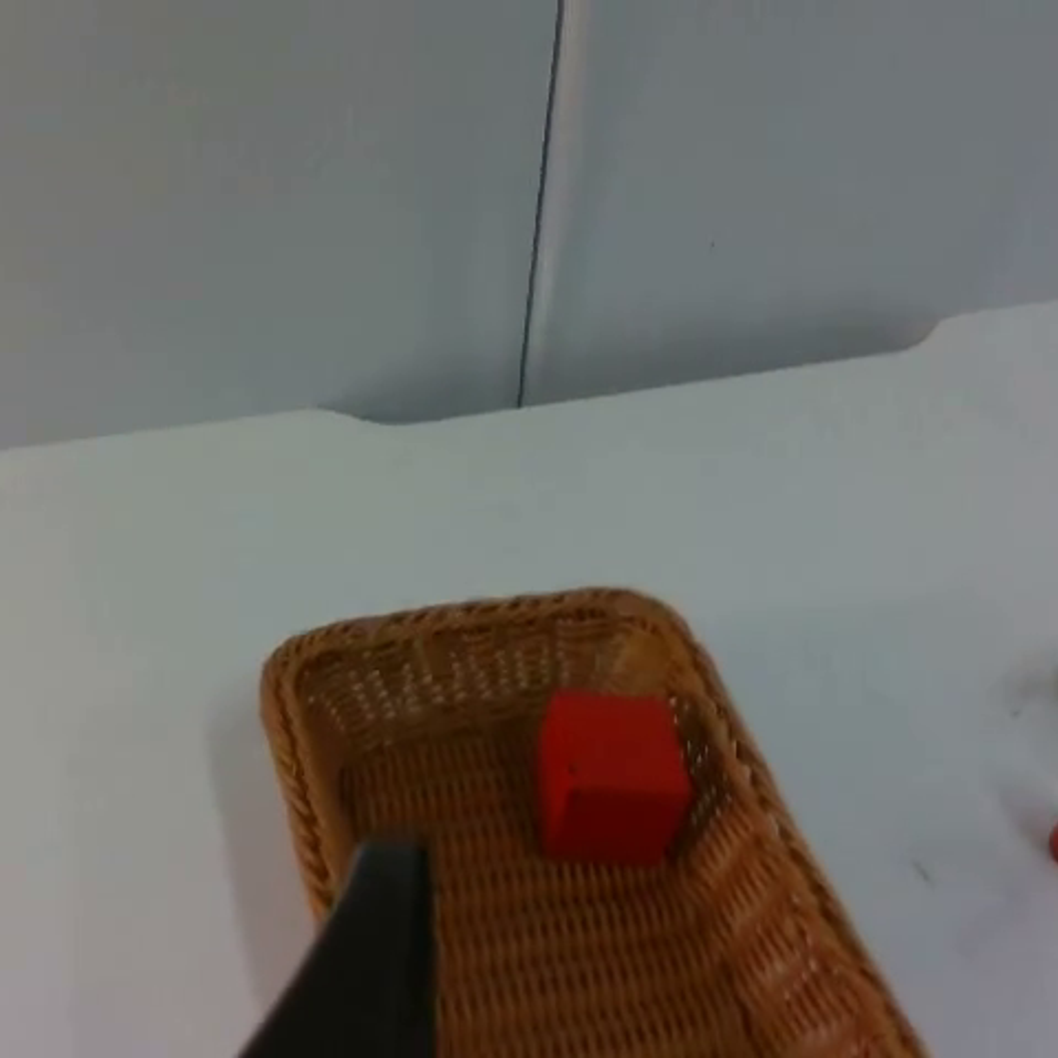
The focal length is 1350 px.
**how wide the cube is (centimeters)?**
6.7

**What distance separates the basket from the camera (centimeters)?**
56.5

**Can you tell how far the cube is from the camera (centimeters)?**
52.9

